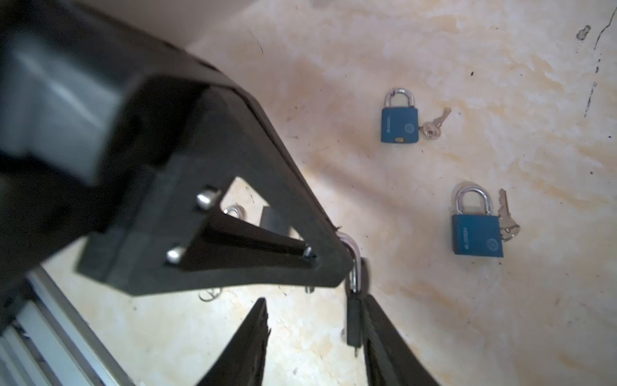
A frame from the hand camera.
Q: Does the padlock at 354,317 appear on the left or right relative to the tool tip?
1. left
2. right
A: 2
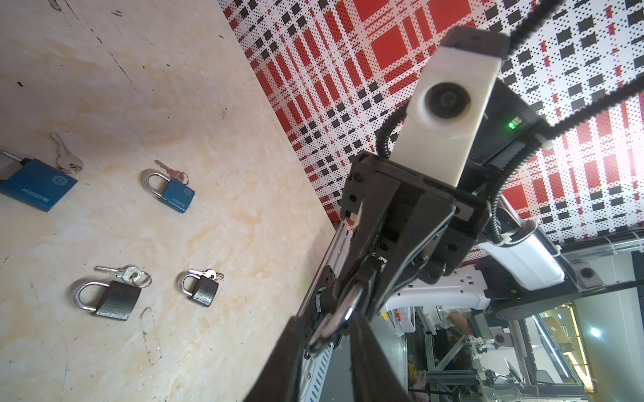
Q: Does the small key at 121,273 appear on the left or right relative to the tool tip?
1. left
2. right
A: 1
